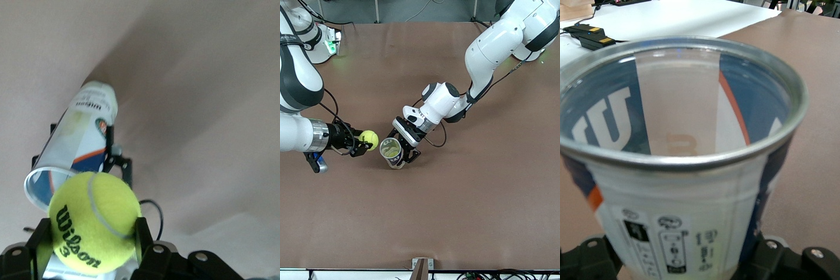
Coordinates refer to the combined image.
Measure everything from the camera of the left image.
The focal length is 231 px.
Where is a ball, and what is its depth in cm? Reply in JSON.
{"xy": [94, 221], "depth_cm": 12.9}
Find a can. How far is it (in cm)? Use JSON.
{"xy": [77, 151], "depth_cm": 23.5}
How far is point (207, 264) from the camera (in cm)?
10.0
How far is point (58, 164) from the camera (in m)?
0.218
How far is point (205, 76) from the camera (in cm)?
34.5
